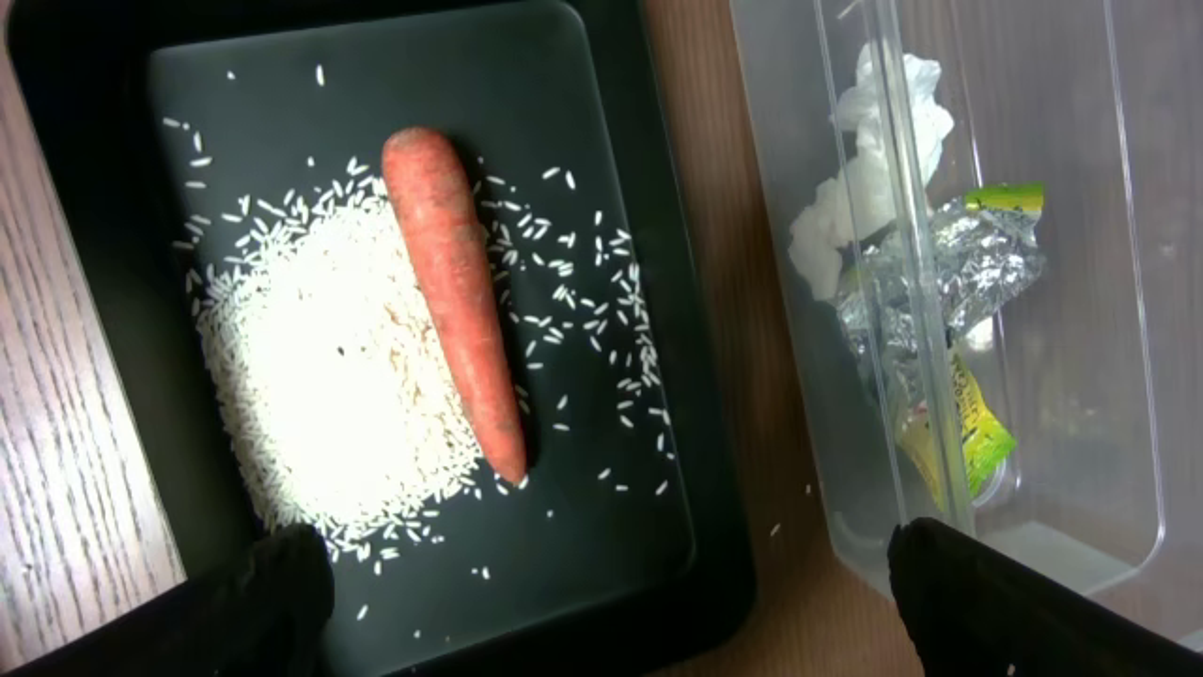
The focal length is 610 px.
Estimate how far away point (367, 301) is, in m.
0.234
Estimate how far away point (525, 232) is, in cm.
24.6
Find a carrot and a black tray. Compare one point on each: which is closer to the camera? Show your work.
Carrot: at (423, 172), depth ≈ 21.5 cm
Black tray: at (615, 591), depth ≈ 26.7 cm
Depths: 21.5 < 26.7
Closer: carrot
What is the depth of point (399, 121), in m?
0.232
